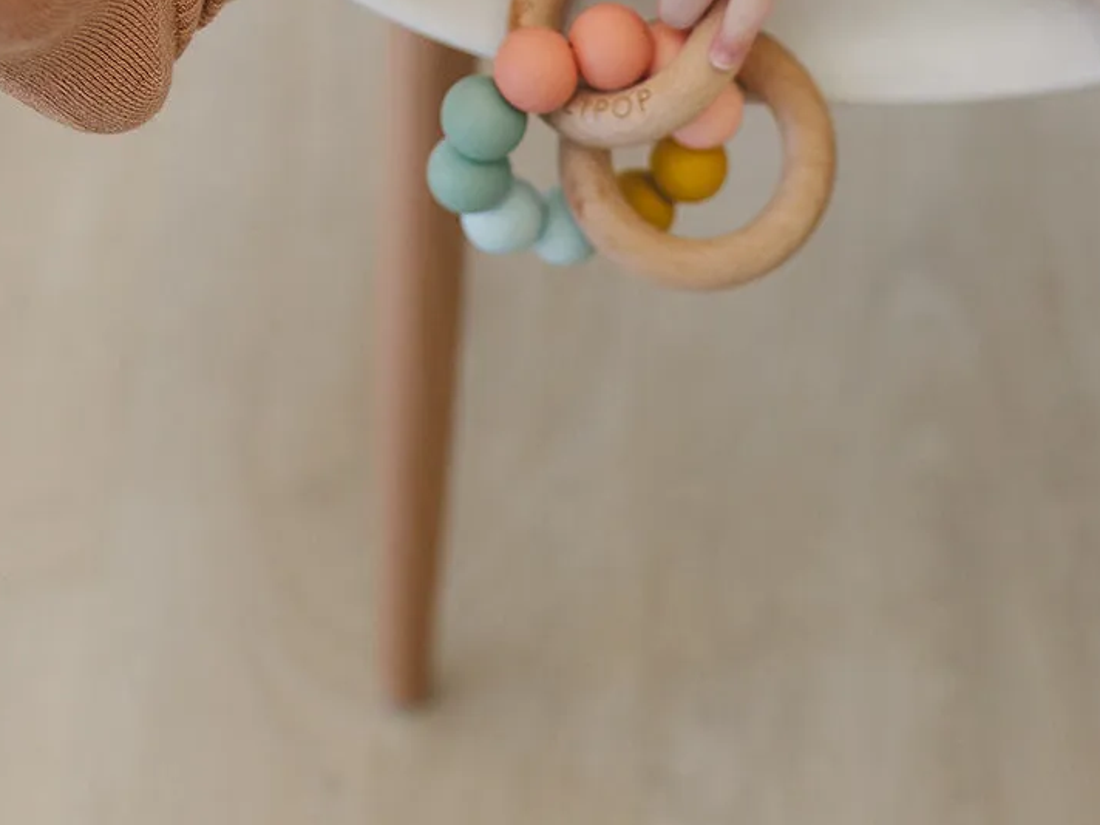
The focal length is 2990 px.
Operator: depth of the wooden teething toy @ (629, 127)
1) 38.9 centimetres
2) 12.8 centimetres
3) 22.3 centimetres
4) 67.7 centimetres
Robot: 4
